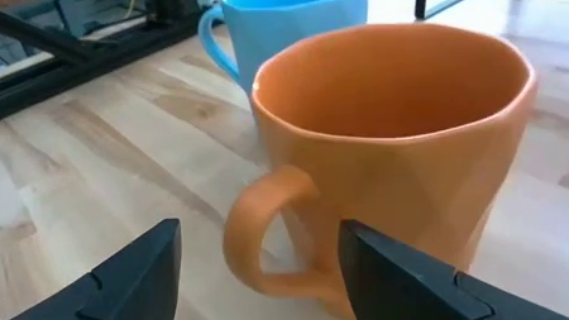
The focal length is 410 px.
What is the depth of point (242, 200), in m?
0.115
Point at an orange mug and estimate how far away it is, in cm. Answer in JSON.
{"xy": [392, 103], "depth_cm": 17.4}
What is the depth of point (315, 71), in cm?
16.3
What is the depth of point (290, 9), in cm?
20.9
